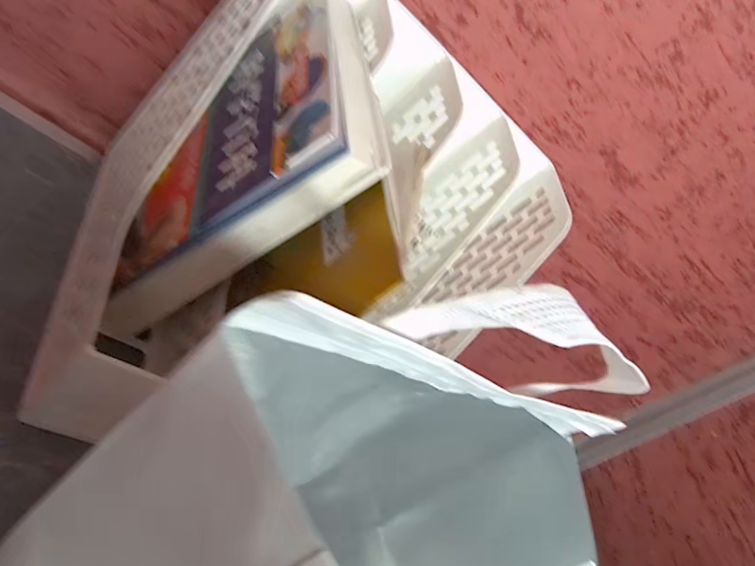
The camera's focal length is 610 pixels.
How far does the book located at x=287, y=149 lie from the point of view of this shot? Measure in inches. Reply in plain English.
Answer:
The book located at x=287, y=149 is at a depth of 14.2 in.
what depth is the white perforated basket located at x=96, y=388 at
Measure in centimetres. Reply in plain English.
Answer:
The white perforated basket located at x=96, y=388 is at a depth of 36.1 cm.
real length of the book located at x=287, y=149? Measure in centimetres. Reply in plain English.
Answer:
Judging from the image, the book located at x=287, y=149 is about 23.0 cm long.
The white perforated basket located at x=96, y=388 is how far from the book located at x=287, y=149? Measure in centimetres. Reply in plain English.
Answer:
The book located at x=287, y=149 and the white perforated basket located at x=96, y=388 are 17.6 cm apart.
